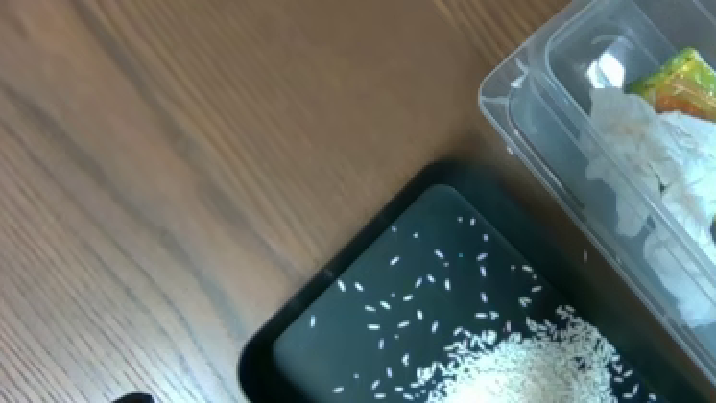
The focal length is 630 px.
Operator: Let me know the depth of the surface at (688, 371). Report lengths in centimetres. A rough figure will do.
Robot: 40
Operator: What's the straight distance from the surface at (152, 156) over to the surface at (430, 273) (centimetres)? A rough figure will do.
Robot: 19
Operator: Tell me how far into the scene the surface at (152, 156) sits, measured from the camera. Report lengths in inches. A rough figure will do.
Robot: 16
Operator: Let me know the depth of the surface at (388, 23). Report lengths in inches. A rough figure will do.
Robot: 17
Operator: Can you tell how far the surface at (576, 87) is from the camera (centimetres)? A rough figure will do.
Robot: 42
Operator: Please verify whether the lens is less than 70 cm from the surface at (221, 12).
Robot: Yes
